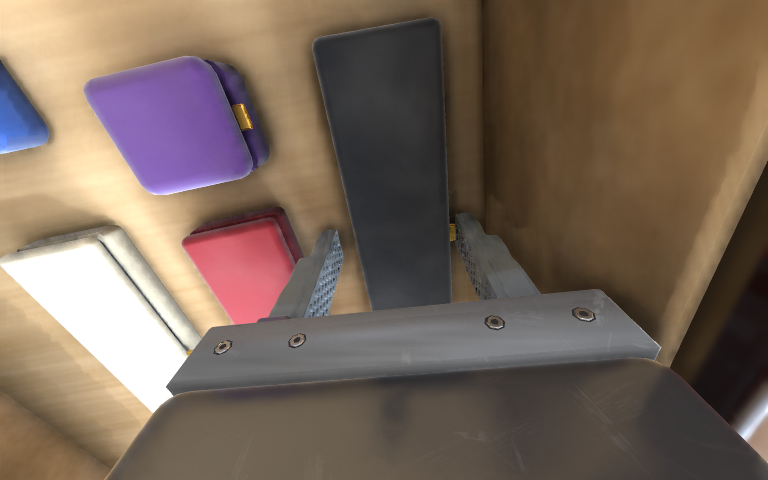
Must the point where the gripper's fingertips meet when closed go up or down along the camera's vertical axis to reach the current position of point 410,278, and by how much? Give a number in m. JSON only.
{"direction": "down", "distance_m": 0.024}

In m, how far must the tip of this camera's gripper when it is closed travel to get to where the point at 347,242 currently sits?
0.03

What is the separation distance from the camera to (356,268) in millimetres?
184

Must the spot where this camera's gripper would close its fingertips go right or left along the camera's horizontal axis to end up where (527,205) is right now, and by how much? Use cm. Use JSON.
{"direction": "right", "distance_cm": 5.3}

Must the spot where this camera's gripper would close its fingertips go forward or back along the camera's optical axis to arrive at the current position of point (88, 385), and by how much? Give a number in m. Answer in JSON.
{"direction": "forward", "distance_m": 0.062}

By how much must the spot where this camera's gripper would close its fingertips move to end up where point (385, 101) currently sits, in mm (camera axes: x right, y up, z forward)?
(-7, 56, -47)

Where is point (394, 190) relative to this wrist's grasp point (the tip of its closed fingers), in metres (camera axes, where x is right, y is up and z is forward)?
(-0.002, 0.022, -0.029)

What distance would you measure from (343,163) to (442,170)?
0.154 feet

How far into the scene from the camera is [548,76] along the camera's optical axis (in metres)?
0.09

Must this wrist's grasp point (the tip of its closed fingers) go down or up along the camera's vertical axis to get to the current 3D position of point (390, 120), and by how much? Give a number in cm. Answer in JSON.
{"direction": "up", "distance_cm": 5.0}

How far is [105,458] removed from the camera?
0.28 metres

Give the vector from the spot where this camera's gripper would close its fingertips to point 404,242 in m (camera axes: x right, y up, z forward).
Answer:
(0.004, -0.003, -0.015)

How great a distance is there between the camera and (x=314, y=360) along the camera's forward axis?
66 mm

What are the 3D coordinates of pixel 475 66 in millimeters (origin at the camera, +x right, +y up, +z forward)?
(44, 83, 132)

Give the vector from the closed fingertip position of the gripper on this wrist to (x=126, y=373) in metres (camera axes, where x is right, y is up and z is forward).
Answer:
(-0.182, -0.092, 0.023)

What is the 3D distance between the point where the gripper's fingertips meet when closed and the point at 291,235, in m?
0.06

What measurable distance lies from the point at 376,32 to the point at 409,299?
13.3 cm

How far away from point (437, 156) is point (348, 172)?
0.04 meters

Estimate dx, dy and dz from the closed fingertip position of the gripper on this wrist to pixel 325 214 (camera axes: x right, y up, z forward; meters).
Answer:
(-0.043, 0.013, 0.001)

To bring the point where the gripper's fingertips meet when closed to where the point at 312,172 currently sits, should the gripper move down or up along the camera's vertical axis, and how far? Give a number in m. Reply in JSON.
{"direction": "up", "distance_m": 0.035}
